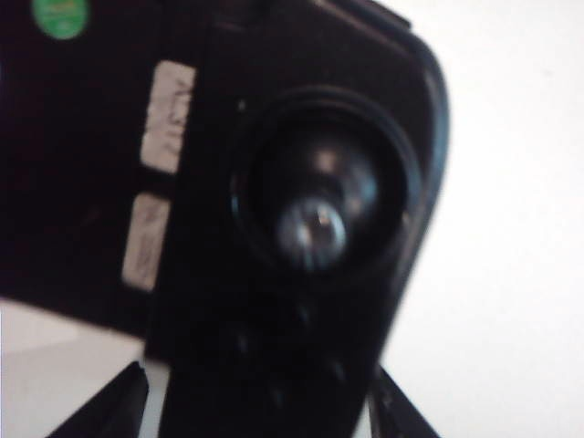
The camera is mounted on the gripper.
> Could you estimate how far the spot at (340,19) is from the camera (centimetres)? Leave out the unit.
7.0
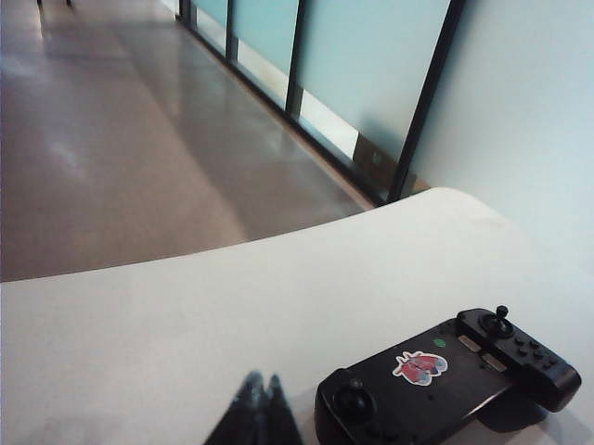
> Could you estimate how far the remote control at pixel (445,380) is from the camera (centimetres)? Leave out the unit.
34.0
